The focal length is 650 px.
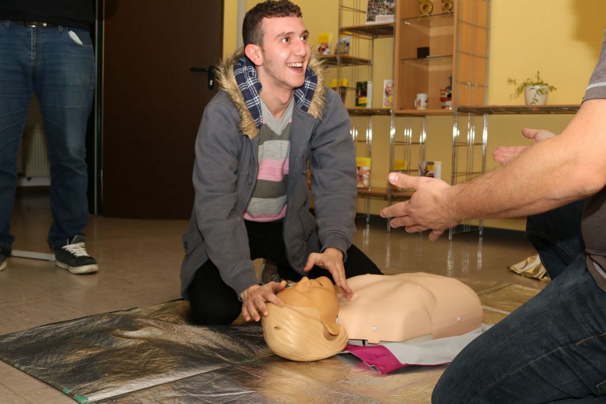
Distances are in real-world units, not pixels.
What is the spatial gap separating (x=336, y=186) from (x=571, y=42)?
9.37 feet

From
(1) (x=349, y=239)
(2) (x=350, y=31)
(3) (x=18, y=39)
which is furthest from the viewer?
(2) (x=350, y=31)

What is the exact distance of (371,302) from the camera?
2027 mm

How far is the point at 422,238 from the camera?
4.59 meters

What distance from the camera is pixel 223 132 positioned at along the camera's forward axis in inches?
84.3

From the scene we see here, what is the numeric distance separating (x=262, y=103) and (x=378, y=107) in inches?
121

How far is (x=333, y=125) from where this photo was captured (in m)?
2.35

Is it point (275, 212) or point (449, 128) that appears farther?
point (449, 128)

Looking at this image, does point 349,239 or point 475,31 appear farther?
point 475,31

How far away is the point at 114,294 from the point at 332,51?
3484mm

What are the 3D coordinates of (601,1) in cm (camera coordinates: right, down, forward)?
(191, -129, 420)

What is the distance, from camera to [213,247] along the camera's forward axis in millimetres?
2053

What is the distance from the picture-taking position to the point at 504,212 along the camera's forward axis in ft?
3.70

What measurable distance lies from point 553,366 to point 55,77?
2.60 m

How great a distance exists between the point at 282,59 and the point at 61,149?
1.39 metres

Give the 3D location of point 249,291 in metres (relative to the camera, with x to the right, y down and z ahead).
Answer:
(-0.16, 0.26, 1.93)

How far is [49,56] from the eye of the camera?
299 centimetres

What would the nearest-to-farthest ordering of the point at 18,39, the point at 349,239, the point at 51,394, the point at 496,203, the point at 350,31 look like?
the point at 496,203, the point at 51,394, the point at 349,239, the point at 18,39, the point at 350,31

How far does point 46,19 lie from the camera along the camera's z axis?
2.99m

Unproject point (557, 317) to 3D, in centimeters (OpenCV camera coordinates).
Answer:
(44, 20, 113)

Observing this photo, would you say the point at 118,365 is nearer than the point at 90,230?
Yes

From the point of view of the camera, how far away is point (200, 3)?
5.00m

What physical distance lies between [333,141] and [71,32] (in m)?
1.50
